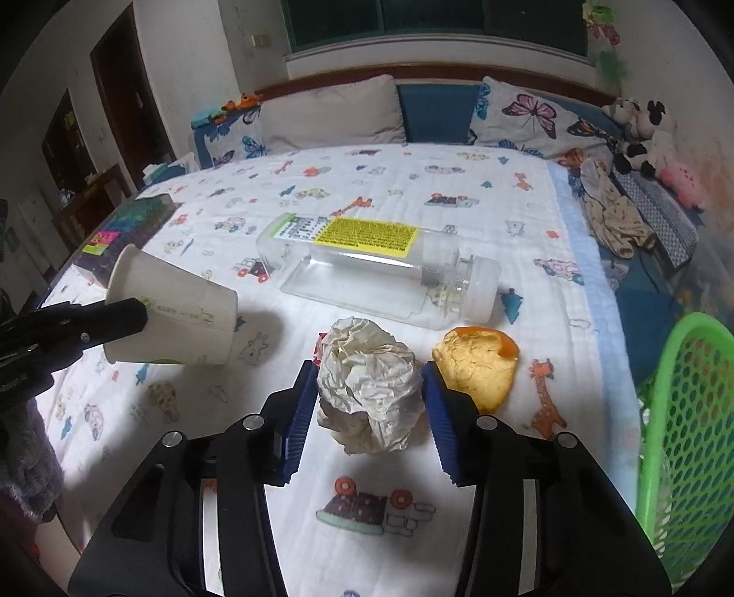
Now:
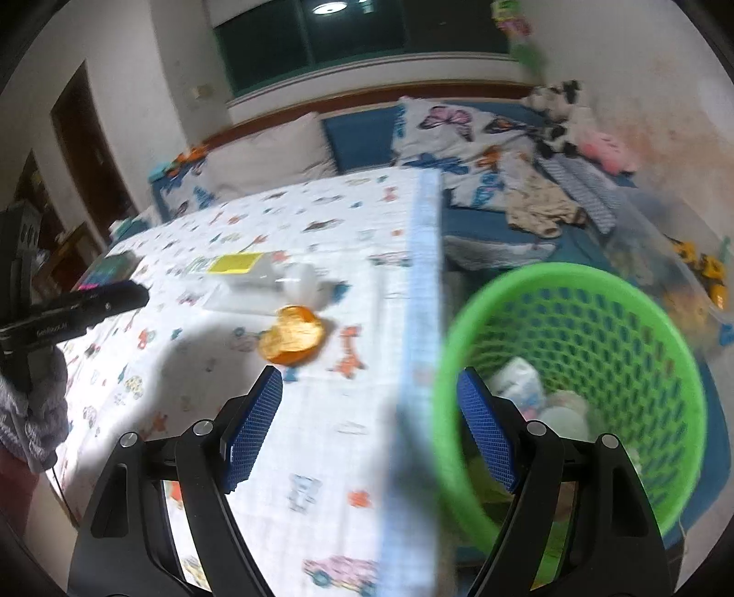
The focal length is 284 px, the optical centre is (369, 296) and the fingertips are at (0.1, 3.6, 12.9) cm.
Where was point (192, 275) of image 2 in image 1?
[277, 240]
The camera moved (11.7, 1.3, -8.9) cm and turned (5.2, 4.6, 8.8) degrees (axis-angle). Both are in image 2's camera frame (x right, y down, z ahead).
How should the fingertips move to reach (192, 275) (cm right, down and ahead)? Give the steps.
Same point in image 1: (277, 240)
Lens distortion: too large to triangulate
Depth by eye ~ 26.8 cm
Right of the camera ~ -19.4 cm
Down from the camera ~ -2.3 cm
From the fingertips = (right, down, depth) - fingertips = (-19.4, -2.3, 26.8) - (0.1, 3.6, 12.9) = (-19.5, -5.9, 13.9) cm
Between the fingers? no
